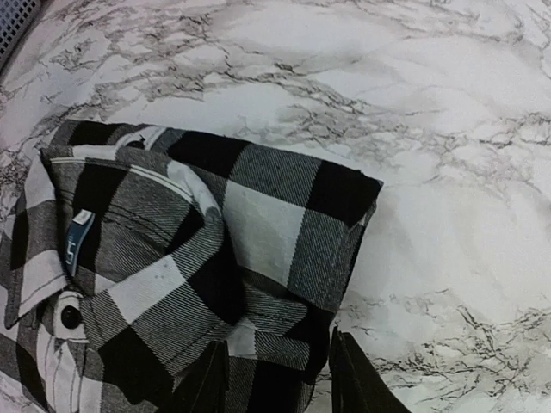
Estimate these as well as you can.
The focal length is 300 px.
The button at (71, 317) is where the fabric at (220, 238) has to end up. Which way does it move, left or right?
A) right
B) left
B
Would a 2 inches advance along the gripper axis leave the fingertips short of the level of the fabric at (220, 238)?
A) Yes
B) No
B
